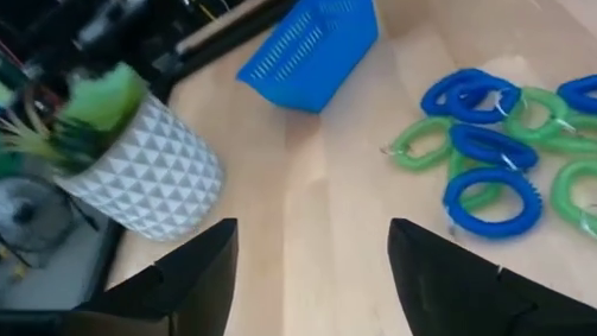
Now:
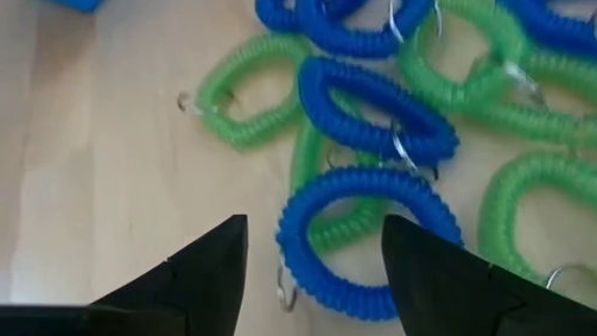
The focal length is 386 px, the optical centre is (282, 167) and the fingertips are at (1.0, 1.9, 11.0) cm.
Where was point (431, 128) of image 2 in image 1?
[522, 150]
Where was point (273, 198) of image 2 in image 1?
[437, 192]
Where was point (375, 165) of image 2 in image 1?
[494, 167]
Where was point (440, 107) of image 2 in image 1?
[527, 142]
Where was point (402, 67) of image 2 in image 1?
[505, 125]
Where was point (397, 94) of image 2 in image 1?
[504, 138]
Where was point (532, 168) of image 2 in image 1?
[579, 165]
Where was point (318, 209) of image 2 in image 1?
[465, 188]
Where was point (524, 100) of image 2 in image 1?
[569, 135]
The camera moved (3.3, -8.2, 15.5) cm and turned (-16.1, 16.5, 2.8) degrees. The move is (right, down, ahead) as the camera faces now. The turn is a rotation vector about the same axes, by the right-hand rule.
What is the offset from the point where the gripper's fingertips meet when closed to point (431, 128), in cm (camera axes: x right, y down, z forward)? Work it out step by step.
Match in image 1: (522, 150)
Lens distortion: small
With the camera's turn undone = (522, 150) rotated by (16.1, -16.5, -2.8) degrees = (392, 37)
Parallax in y = 37 − 128 = -91 px
Pixels from centre = 37 − 167 = -130 px
Depth = (focal length × move down − pixels from centre × move ahead) ÷ parallax = (386 × (-8.2) − (-130) × 15.5) ÷ (-91) = (-3165.2 − (-2015)) ÷ (-91) = -1150.2 ÷ (-91) = 12.6 cm
Right of the camera = (x − centre x) × depth ÷ focal length = (431 − 282) × 12.6 ÷ 386 = 4.9 cm
Down from the camera = (y − centre y) × depth ÷ focal length = (128 − 167) × 12.6 ÷ 386 = -1.3 cm
Offset = (right, down, depth) − fingertips = (4.9, -1.3, 12.6) − (1.0, 1.9, 11.0) = (3.9, -3.2, 1.6) cm
Between the fingers? no
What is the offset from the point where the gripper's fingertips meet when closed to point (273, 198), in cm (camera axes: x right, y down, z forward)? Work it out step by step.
Match in image 1: (437, 192)
Lens distortion: small
With the camera's turn undone = (437, 192) rotated by (16.1, -16.5, -2.8) degrees = (318, 79)
Parallax in y = 79 − 198 = -119 px
Pixels from centre = 79 − 167 = -88 px
Depth = (focal length × move down − pixels from centre × move ahead) ÷ parallax = (386 × (-8.2) − (-88) × 15.5) ÷ (-119) = (-3165.2 − (-1364)) ÷ (-119) = -1801.2 ÷ (-119) = 15.1 cm
Right of the camera = (x − centre x) × depth ÷ focal length = (273 − 282) × 15.1 ÷ 386 = -0.4 cm
Down from the camera = (y − centre y) × depth ÷ focal length = (198 − 167) × 15.1 ÷ 386 = 1.2 cm
Offset = (right, down, depth) − fingertips = (-0.4, 1.2, 15.1) − (1.0, 1.9, 11.0) = (-1.4, -0.7, 4.1) cm
Between the fingers? no
